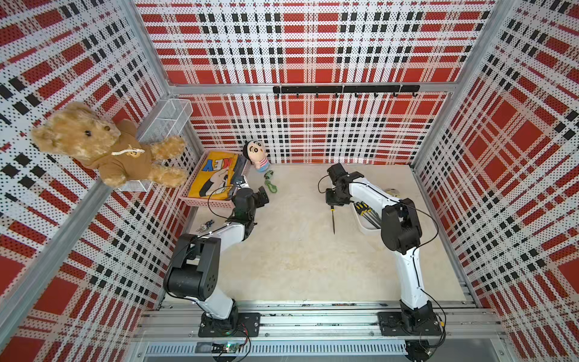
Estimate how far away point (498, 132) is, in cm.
75.4
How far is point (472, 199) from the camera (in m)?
0.87
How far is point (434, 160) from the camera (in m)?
1.13
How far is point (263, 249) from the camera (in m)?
0.93
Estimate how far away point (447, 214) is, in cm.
103.2
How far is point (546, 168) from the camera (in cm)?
60.5
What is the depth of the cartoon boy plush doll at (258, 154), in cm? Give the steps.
Physical size ≈ 17.6 cm
Edge pixels: (246, 142), (270, 165)
Size in the image = √((270 − 246)² + (165 − 142)²) = 33 px
Focal length ≈ 220 px
Distance = focal length × physical size / size in the image = 220 × 17.6 / 33 = 117.3 cm
